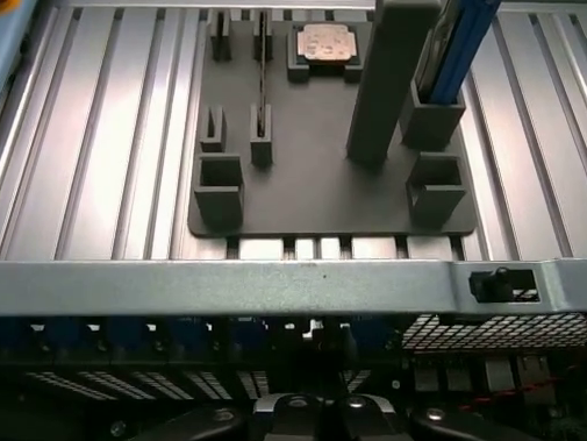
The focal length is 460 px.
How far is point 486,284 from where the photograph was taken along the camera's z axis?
0.429 feet

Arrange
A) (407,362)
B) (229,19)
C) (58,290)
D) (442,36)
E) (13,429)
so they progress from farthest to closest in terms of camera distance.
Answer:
(229,19) > (442,36) > (407,362) > (13,429) > (58,290)

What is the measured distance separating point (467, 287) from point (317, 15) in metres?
0.383

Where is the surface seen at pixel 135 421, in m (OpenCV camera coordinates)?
(-0.088, 0.111, 0.250)

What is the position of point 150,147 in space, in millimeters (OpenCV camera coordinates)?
(-114, -58, 367)

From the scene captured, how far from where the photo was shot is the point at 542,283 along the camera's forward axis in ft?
0.436

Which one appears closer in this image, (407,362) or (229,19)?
(407,362)

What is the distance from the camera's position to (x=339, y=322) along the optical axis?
16.1 cm

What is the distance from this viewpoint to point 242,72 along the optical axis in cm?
39.9

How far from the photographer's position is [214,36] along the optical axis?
385 millimetres

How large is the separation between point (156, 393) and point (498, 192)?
281mm

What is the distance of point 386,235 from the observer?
1.085ft

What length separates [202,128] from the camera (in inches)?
13.41

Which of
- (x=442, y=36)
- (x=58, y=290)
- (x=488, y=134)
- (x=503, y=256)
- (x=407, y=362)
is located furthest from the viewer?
(x=488, y=134)

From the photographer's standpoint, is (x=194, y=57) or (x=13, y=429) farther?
(x=194, y=57)

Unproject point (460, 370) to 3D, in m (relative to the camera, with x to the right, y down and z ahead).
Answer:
(0.093, 0.083, 0.250)

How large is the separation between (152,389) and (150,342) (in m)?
0.065

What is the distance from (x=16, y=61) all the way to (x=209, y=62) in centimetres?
16.1

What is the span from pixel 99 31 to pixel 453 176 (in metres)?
0.344

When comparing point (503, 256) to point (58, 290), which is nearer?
point (58, 290)

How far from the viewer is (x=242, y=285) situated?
0.426ft

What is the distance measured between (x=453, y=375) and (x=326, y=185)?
0.528 feet

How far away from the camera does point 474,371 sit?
249mm
